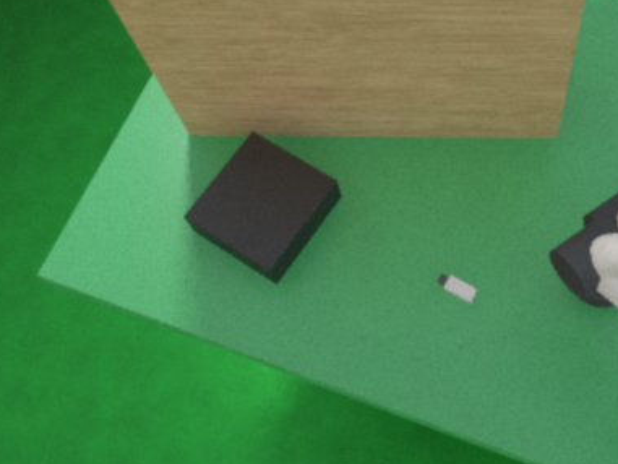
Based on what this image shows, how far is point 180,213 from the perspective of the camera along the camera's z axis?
1.199 metres

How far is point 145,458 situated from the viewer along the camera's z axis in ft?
6.695

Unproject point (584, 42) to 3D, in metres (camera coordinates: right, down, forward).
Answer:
(0.388, -0.266, 1.200)

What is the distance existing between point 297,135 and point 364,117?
11.0 centimetres

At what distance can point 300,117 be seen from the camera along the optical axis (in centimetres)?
116.6

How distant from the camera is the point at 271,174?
44.89 inches

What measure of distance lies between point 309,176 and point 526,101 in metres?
0.291

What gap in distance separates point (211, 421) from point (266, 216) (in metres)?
1.040

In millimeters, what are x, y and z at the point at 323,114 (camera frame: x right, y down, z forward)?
(19, -154, 1152)

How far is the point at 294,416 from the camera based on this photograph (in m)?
2.019

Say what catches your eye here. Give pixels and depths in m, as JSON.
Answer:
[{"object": "box", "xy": [263, 206], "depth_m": 1.125}]

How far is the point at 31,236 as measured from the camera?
229.9 cm

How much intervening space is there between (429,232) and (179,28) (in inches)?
15.78

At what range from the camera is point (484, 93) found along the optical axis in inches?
41.88

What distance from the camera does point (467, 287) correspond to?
108.5cm
